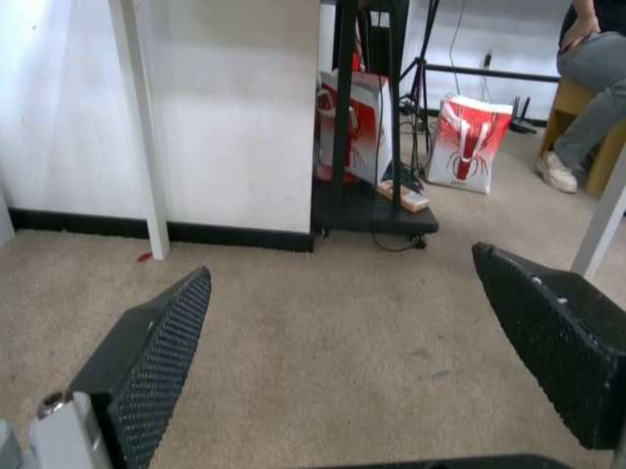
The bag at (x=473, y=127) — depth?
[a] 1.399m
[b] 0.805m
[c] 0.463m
a
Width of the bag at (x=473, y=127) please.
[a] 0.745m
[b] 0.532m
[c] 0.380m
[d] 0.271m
d
